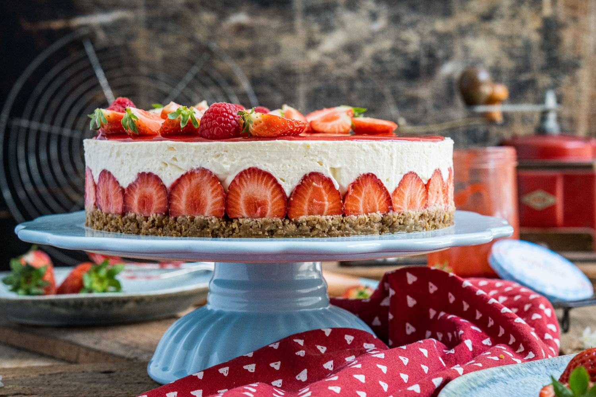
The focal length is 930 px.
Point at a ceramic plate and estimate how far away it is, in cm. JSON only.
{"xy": [258, 250], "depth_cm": 50.4}
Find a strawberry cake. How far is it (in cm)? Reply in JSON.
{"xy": [262, 172], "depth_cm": 56.9}
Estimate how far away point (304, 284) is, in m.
0.616
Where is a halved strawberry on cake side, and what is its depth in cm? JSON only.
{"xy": [256, 196], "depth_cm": 56.8}
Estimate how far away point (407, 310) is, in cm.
62.4
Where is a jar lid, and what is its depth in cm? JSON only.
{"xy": [538, 269], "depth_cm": 71.0}
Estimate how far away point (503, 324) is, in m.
0.578
